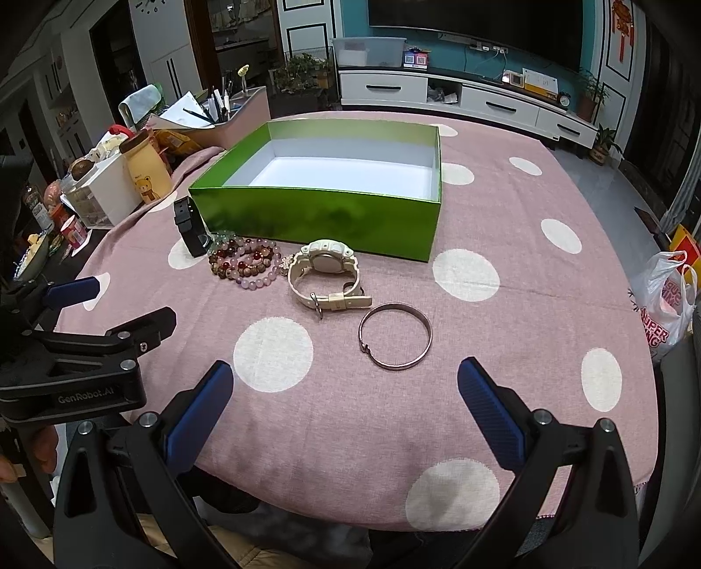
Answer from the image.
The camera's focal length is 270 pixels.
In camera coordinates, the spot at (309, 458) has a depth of one hundred sixty-four millimetres.
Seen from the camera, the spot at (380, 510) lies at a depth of one hundred thirty-seven millimetres.
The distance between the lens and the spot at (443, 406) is one hundred eighty-one millimetres.
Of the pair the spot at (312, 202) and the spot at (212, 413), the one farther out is the spot at (312, 202).
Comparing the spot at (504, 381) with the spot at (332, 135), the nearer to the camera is the spot at (504, 381).
